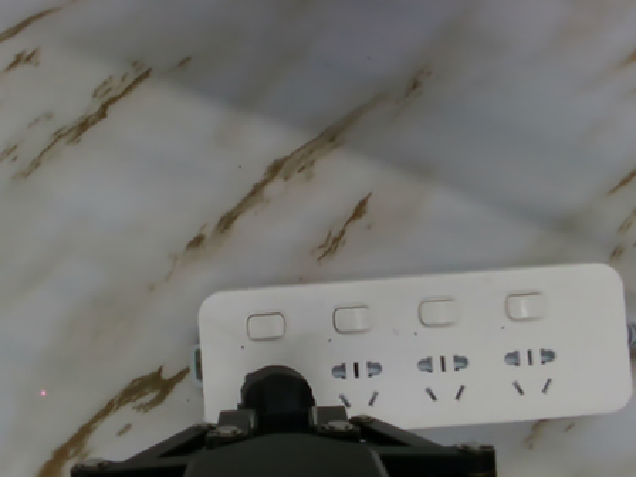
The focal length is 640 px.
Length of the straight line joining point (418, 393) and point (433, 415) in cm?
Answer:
1.1 cm
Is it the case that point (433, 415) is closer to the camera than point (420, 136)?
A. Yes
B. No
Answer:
A
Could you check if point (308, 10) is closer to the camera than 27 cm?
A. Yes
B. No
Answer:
B
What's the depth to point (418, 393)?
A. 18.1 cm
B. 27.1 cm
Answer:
B
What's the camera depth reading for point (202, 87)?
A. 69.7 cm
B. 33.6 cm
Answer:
B
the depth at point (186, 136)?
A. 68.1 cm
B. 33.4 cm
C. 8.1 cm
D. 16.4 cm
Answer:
B
